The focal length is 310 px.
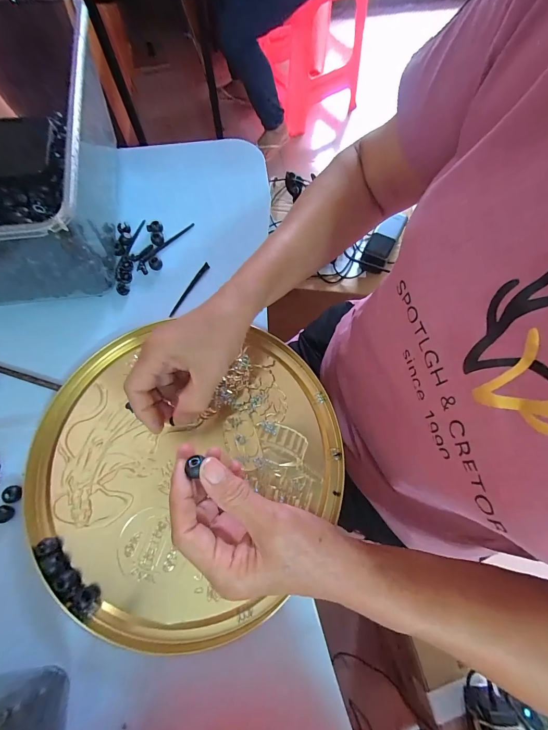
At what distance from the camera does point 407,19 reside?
4.817ft

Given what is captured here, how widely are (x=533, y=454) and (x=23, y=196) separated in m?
0.53

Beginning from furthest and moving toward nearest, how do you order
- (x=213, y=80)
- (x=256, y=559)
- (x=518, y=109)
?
(x=213, y=80) → (x=256, y=559) → (x=518, y=109)

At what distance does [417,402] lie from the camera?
0.24 meters

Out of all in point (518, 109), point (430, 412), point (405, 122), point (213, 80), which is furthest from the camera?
point (213, 80)

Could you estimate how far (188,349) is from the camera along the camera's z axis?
25.4 centimetres

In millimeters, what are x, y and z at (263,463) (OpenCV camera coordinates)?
(-11, 98, 308)

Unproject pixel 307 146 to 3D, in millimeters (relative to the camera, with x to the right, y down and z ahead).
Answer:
(157, -1044, 1506)

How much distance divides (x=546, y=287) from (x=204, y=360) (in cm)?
21.8

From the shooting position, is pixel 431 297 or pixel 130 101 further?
pixel 130 101

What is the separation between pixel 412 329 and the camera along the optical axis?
0.23 metres

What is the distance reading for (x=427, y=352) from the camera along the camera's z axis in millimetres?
217

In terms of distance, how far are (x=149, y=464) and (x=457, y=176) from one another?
334mm

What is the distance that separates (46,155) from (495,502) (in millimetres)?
551

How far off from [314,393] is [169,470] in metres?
0.17

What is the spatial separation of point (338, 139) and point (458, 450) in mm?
1863

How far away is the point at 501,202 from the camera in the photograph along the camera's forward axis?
16.3 cm

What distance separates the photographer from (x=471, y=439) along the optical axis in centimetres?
19.1

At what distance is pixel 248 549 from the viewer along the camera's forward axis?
200 millimetres

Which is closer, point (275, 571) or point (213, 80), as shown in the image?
point (275, 571)

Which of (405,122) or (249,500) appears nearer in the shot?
(249,500)

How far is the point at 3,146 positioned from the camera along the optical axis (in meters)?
0.37

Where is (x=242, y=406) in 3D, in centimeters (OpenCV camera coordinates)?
(-3.3, 4.5, 32.9)
